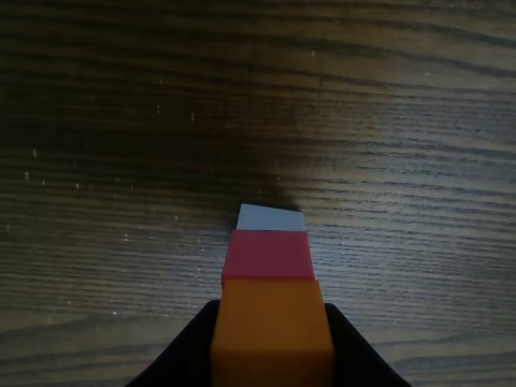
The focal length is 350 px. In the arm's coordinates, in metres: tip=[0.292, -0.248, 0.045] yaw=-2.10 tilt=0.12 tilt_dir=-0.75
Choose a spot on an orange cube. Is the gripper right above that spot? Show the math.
Orange cube: pixel (271, 329)
Spot straight below the gripper: (268, 233)
Offset right in the image ≈ 0.001 m
Offset up in the image ≈ 0.011 m, ignoring height (the point only appears below the landing spot because of the viewpoint)
Image right, in the arm's axes = (cos(yaw), sin(yaw)) = (cos(-2.10), sin(-2.10)) = (-0.505, -0.863)
Image up, in the arm's axes = (-sin(yaw), cos(yaw)) = (0.863, -0.505)
Move = offset right · image right + offset up · image up = 0.001 · (-0.505, -0.863) + 0.011 · (0.863, -0.505) = (0.009, -0.006) m
New position = tip + move = (0.292, -0.248) + (0.009, -0.006) = (0.301, -0.254) m
Distance to move = √(0.009² + (-0.006)²) = 0.011 m
Lined up (within 0.02 m)? 0.011 < 0.02, so yes
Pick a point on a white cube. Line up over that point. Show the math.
White cube: pixel (271, 218)
Spot straight below the gripper: (268, 233)
Offset right in the image ≈ 0.001 m
Offset up in the image ≈ 0.011 m
Image right, in the arm's axes = (cos(yaw), sin(yaw)) = (cos(-2.10), sin(-2.10)) = (-0.505, -0.863)
Image up, in the arm's axes = (-sin(yaw), cos(yaw)) = (0.863, -0.505)
Move = offset right · image right + offset up · image up = 0.001 · (-0.505, -0.863) + 0.011 · (0.863, -0.505) = (0.009, -0.006) m
New position = tip + move = (0.292, -0.248) + (0.009, -0.006) = (0.301, -0.254) m
Distance to move = √(0.009² + (-0.006)²) = 0.011 m
Lined up before moving (within 0.02 m)? 0.011 < 0.02, so yes
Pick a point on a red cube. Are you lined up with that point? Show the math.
Red cube: pixel (268, 256)
Spot straight below the gripper: (268, 233)
Offset right in the image ≈ 0.000 m
Offset up in the image ≈ 0.013 m, ignoring height (the point only appears below the landing spot because of the viewpoint)
Image right, in the arm's axes = (cos(yaw), sin(yaw)) = (cos(-2.10), sin(-2.10)) = (-0.505, -0.863)
Image up, in the arm's axes = (-sin(yaw), cos(yaw)) = (0.863, -0.505)
Move = offset right · image right + offset up · image up = 0.000 · (-0.505, -0.863) + 0.013 · (0.863, -0.505) = (0.011, -0.007) m
New position = tip + move = (0.292, -0.248) + (0.011, -0.007) = (0.303, -0.255) m
Distance to move = √(0.011² + (-0.007)²) = 0.013 m
Lined up (within 0.02 m)? 0.013 < 0.02, so yes
